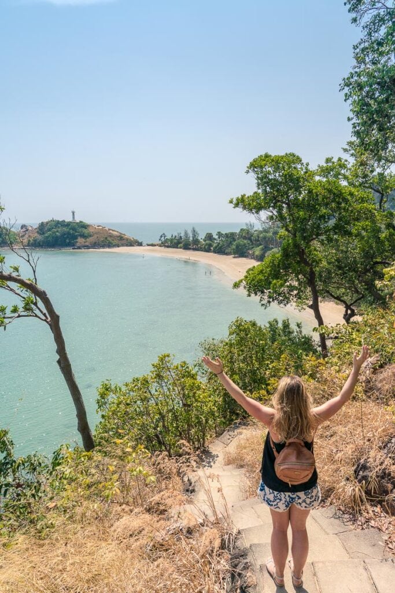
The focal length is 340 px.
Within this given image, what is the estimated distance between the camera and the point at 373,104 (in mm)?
9977

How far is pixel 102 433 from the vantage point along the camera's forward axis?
8031 millimetres

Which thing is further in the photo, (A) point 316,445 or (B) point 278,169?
(B) point 278,169

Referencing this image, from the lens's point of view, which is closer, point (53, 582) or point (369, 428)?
point (53, 582)

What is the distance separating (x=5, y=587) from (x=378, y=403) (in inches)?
187

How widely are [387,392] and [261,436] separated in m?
2.05

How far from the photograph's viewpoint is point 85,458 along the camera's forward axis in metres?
5.13

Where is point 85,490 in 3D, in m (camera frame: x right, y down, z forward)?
(-1.42, 2.47, 4.31)

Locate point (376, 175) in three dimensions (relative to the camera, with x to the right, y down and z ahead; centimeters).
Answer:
(773, -521, 1459)

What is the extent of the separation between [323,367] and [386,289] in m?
3.15

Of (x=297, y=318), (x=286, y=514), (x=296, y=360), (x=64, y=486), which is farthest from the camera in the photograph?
(x=297, y=318)

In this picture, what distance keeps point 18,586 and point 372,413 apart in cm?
412

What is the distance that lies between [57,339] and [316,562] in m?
7.11

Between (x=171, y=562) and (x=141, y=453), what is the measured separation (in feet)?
7.92

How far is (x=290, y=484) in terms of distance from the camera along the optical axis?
2369 millimetres

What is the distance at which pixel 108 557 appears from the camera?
2781 mm

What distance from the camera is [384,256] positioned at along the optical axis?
12.9 meters

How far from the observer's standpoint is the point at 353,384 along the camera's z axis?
8.39 feet

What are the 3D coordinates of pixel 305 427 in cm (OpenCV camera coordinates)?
(72, 87, 226)

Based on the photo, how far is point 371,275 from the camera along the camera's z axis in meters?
13.6

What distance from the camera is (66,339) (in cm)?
3175

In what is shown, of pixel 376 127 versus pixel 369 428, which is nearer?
pixel 369 428

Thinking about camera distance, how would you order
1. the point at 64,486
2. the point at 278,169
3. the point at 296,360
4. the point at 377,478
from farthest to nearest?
the point at 278,169 > the point at 296,360 > the point at 64,486 > the point at 377,478
